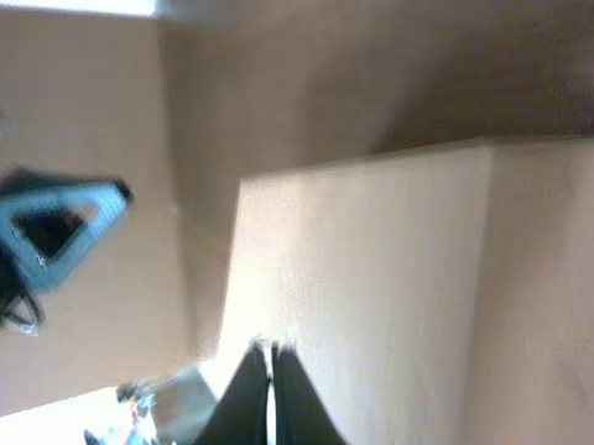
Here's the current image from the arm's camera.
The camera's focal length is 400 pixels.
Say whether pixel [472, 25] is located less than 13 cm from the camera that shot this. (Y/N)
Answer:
N
